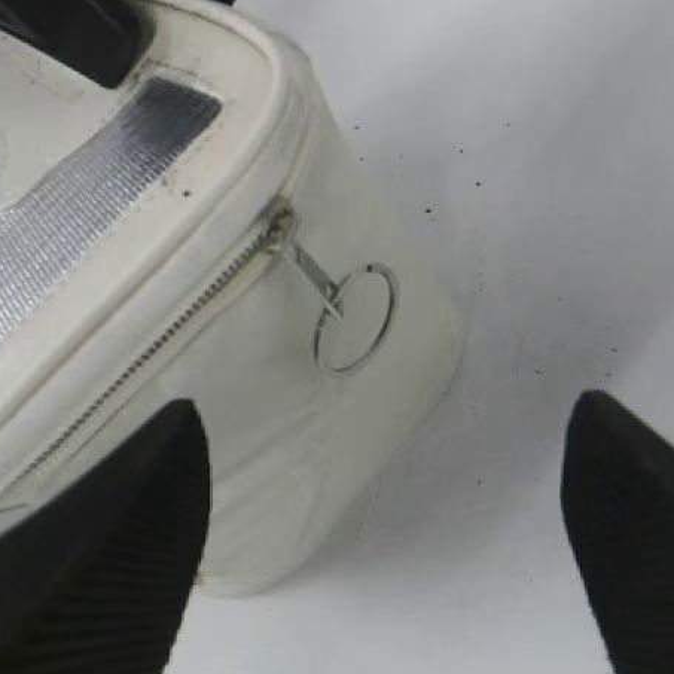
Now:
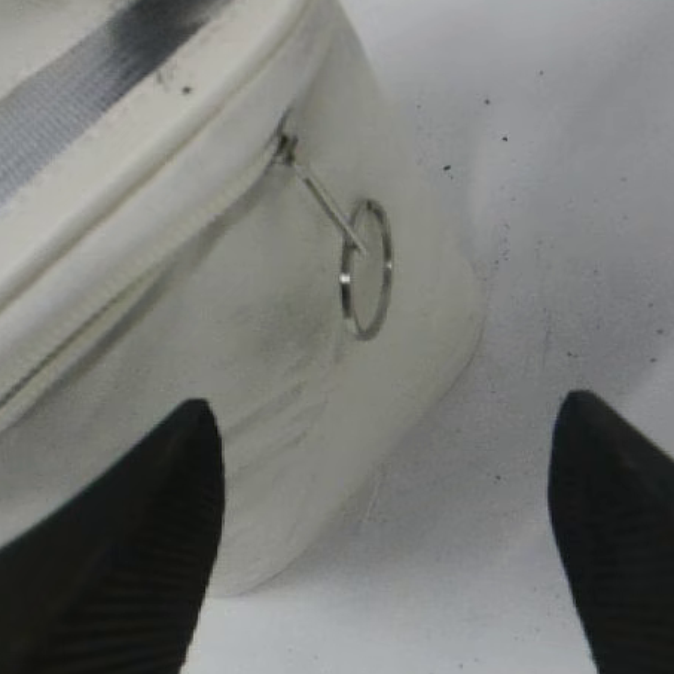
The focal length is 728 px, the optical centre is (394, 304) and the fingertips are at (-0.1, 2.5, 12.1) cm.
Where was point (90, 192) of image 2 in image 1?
[116, 279]
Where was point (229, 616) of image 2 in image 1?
[247, 612]
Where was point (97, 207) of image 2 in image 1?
[120, 292]
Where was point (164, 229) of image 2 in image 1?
[171, 308]
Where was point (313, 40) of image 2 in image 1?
[286, 146]
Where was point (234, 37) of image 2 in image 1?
[222, 148]
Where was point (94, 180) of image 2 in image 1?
[119, 269]
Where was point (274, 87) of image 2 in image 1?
[255, 188]
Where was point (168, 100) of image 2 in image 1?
[172, 201]
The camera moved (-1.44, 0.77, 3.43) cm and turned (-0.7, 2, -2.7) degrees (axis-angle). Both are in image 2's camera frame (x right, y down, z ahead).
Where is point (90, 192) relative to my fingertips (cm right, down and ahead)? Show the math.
Match in image 1: (116, 279)
Lens distortion: small
Without the rotation = (116, 279) rotated by (0.7, -2, 2.7) degrees = (88, 256)
Shift in y = 256 - 192 = 64 px
Pixels from centre = 256 - 304 = -48 px
Depth = (focal length · move down - pixels from centre · move ahead) / shift = (728 · 0.77 - (-48) · 3.43) / 64 = (560.56 - (-164.64)) / 64 = 725.2 / 64 = 11.3 cm
Right of the camera = (x - centre x) · depth / focal length = (90 - 394) · 11.3 / 728 = -4.7 cm
Down from the camera = (y - centre y) · depth / focal length = (192 - 304) · 11.3 / 728 = -1.7 cm
Offset = (right, down, depth) - fingertips = (-4.7, -1.7, 11.3) - (-0.1, 2.5, 12.1) = (-4.6, -4.2, -0.8) cm
Is that point where the fingertips would close? no
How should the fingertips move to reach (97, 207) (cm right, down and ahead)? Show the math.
Match in image 1: (120, 292)
Lens distortion: small
Without the rotation = (120, 292) rotated by (0.7, -2, 2.7) degrees = (92, 269)
Shift in y = 269 - 207 = 62 px
Pixels from centre = 269 - 304 = -35 px
Depth = (focal length · move down - pixels from centre · move ahead) / shift = (728 · 0.77 - (-35) · 3.43) / 62 = (560.56 - (-120.05)) / 62 = 680.61 / 62 = 11.0 cm
Right of the camera = (x - centre x) · depth / focal length = (97 - 394) · 11.0 / 728 = -4.5 cm
Down from the camera = (y - centre y) · depth / focal length = (207 - 304) · 11.0 / 728 = -1.5 cm
Offset = (right, down, depth) - fingertips = (-4.5, -1.5, 11.0) - (-0.1, 2.5, 12.1) = (-4.4, -4.0, -1.1) cm
Is that point where the fingertips would close? no
